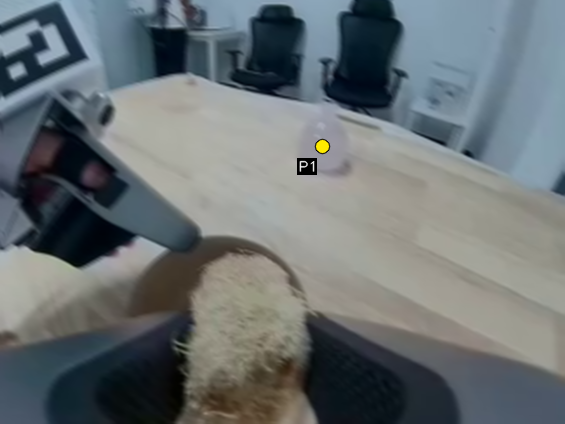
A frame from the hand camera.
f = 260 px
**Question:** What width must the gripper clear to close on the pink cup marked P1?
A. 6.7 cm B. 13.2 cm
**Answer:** A. 6.7 cm

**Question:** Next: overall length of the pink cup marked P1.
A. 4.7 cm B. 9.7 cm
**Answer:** B. 9.7 cm

